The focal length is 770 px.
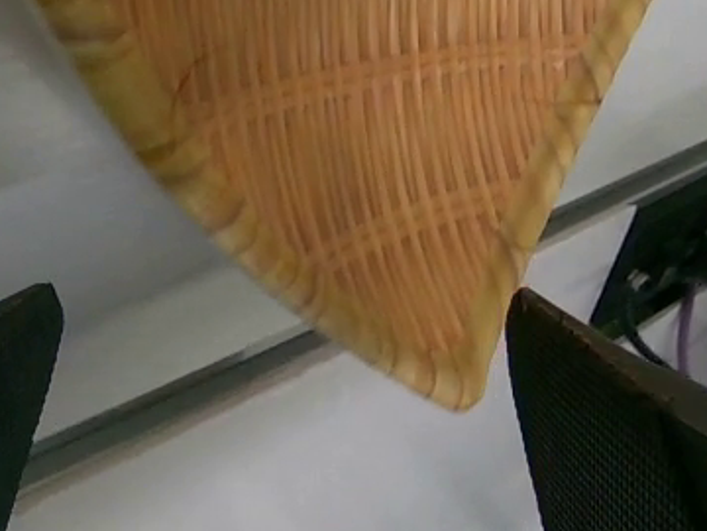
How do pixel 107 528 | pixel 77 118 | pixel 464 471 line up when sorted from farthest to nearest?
pixel 464 471, pixel 107 528, pixel 77 118

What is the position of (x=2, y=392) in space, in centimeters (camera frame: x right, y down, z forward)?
(-5.5, 2.0, 11.9)

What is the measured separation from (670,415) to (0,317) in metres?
0.10

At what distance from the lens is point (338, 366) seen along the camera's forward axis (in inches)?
10.93

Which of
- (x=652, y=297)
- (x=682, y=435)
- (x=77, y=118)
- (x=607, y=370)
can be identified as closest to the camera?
(x=682, y=435)

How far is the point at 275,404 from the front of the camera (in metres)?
0.26

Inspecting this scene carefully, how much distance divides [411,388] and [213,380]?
0.07m

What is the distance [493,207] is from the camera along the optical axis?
214 mm

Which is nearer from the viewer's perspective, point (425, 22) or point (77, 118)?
point (77, 118)

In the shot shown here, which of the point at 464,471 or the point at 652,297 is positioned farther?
the point at 652,297

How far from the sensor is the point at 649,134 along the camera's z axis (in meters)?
0.36

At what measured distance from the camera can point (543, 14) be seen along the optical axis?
0.21 meters

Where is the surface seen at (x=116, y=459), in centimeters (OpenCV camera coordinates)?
(-6.9, 5.6, 22.6)

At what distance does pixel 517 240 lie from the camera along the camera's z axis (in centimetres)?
21.6

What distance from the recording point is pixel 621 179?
0.37 meters

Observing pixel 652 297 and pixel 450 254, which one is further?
pixel 652 297

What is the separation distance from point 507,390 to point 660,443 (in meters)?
0.32

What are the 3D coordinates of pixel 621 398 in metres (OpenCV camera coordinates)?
(0.032, 0.016, 0.095)

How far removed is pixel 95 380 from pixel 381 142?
0.10 meters

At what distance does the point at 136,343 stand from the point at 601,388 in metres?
0.14

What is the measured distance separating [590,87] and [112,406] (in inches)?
6.43

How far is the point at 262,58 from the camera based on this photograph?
0.17 m

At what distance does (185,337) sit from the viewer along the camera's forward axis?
22.3 centimetres
